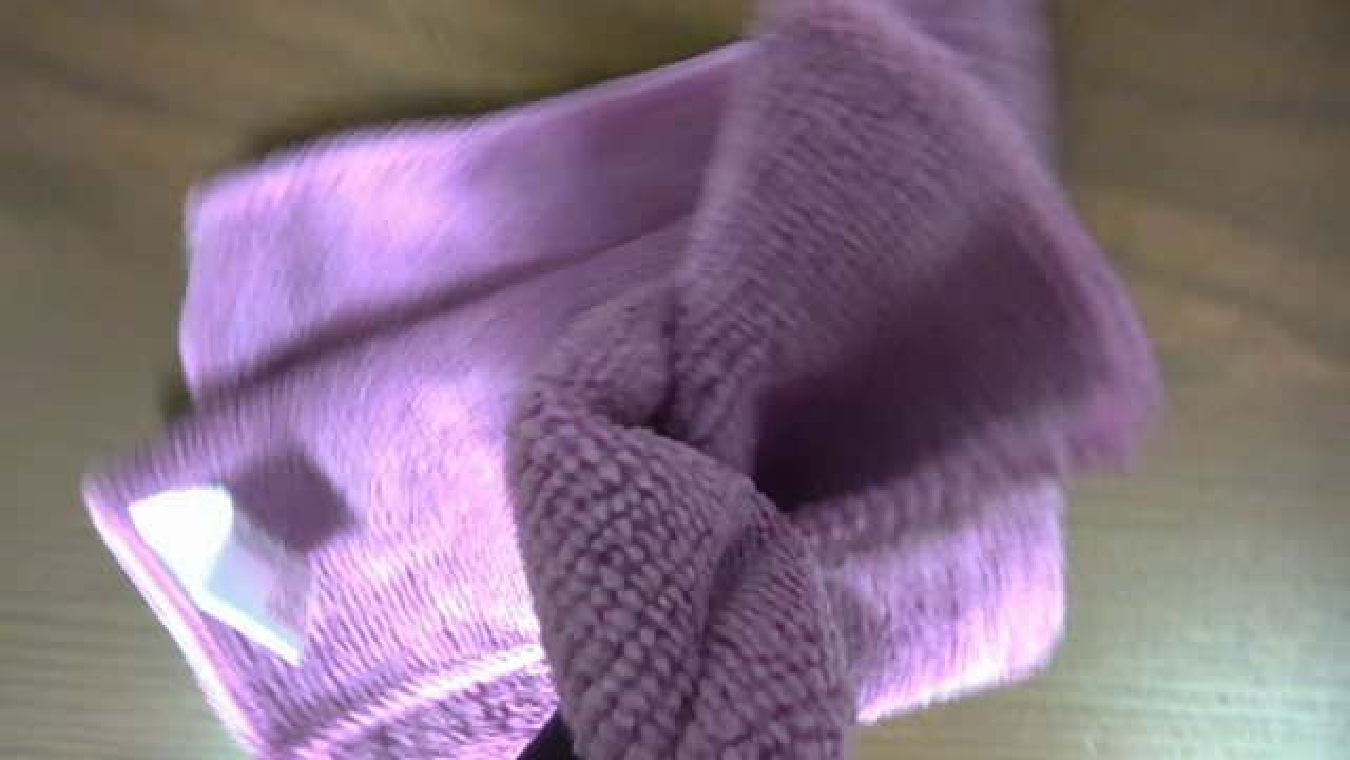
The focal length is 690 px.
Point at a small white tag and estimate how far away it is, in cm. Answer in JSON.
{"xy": [245, 579], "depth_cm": 13.3}
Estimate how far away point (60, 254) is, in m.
0.124
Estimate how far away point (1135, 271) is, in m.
0.145
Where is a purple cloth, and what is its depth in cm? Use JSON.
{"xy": [671, 260], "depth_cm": 12.7}
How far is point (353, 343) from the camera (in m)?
0.129
